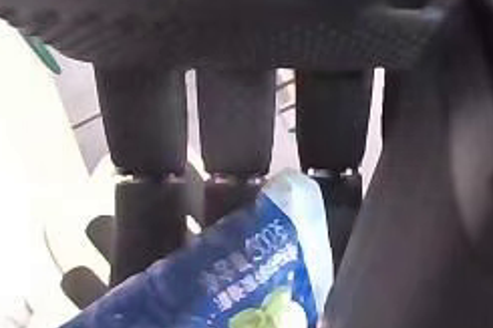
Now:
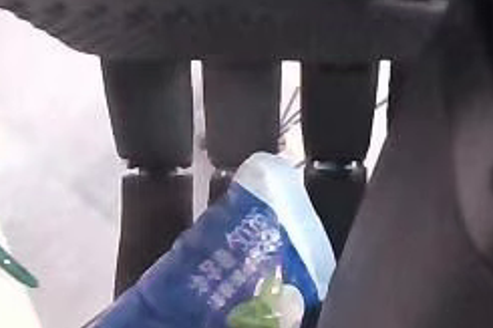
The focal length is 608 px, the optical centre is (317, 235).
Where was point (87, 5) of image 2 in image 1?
on the gripper
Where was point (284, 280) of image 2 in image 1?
moved
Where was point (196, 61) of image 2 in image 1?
on the gripper
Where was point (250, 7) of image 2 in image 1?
on the gripper
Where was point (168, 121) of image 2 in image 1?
on the gripper
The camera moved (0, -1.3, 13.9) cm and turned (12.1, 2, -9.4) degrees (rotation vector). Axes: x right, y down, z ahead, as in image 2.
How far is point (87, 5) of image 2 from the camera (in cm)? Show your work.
Match in image 1: it moves with the camera, so can't triangulate
Estimated depth ≈ 4.9 cm
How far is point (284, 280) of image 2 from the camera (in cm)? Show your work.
Match in image 1: it moved, so can't triangulate
Estimated depth ≈ 7.3 cm
